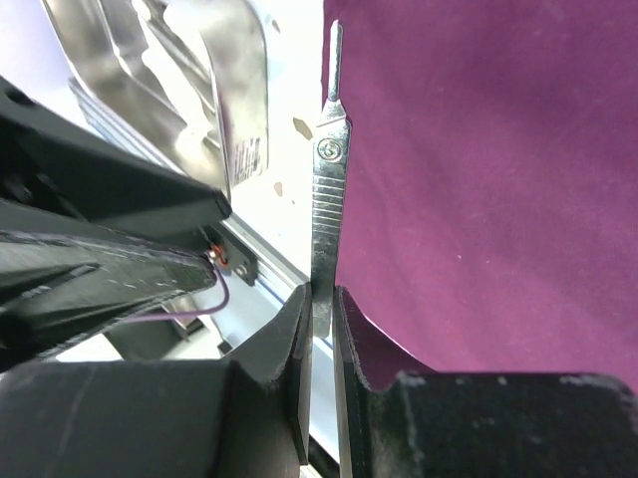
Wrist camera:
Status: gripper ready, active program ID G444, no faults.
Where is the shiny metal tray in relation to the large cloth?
The metal tray is to the left of the cloth.
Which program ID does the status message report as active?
The active program ID is G444.
Is the spot at (452, 36) located more distant from the camera compared to the ribbed handle at (330, 179)?
Yes.
Give the depth of the spot at (500, 347) relative to the camera. Give it in mm. Number only.
242
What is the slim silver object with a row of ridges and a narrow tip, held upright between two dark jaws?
A scalpel handle without a blade
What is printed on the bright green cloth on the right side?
The cloth is purple, with no visible print.
